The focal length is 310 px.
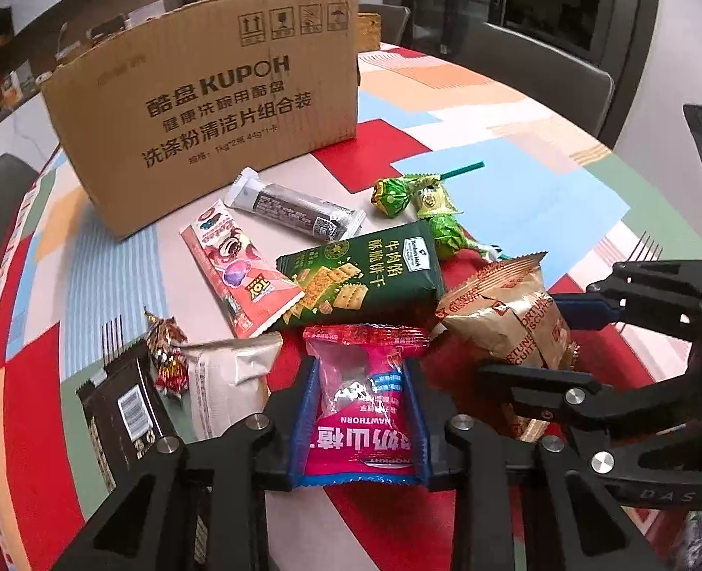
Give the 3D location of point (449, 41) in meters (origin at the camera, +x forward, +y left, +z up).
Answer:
(1.269, -0.547, 1.392)

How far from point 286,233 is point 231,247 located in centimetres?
3.9

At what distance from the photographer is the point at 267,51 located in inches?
6.24

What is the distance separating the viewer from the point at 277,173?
0.235 m

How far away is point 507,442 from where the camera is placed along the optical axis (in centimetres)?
6.9

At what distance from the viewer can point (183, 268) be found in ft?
0.594

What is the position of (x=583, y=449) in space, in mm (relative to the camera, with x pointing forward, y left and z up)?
(62, -69, -49)

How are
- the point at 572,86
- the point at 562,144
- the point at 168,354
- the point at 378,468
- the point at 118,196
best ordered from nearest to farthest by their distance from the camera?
the point at 378,468 < the point at 168,354 < the point at 118,196 < the point at 562,144 < the point at 572,86

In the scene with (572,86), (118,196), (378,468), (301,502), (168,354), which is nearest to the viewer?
(378,468)

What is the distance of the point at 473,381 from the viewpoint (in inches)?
5.28

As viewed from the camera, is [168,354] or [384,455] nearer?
[384,455]

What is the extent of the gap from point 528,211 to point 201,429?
250 mm

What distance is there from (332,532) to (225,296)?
0.414ft

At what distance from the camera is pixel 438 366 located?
0.140 m

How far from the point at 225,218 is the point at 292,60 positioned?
0.404ft

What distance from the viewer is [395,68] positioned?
43.4cm

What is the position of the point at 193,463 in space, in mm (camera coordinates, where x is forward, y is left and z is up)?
(63, 42, -47)

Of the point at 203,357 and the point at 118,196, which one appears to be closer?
the point at 203,357

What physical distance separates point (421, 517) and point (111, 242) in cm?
28.9

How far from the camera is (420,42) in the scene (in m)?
1.451

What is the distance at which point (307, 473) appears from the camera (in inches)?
3.07

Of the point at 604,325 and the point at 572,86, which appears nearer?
the point at 604,325

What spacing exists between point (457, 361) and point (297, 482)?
10.0 centimetres
